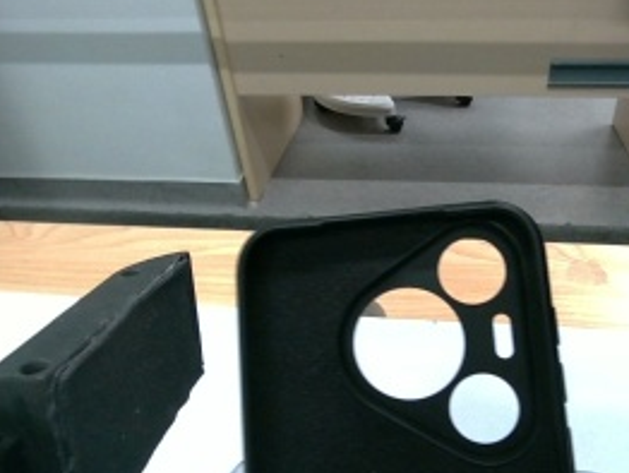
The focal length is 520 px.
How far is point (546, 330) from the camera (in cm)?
12.7
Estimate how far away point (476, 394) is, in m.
0.234
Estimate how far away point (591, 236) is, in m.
1.347
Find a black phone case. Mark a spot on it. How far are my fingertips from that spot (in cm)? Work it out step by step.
Where the fingertips would meet: pixel (431, 270), depth ≈ 11.2 cm
Black phone case: pixel (361, 457), depth ≈ 12.9 cm
Forward = object depth - fingertip depth = 12.9 - 11.2 = 1.7 cm
Right of the fingertips ≈ -1.6 cm
Down from the fingertips ≈ 4.8 cm
Distance = √(forward² + right² + down²) = √(1.7² + (-1.6)² + 4.8²) = 5.3 cm
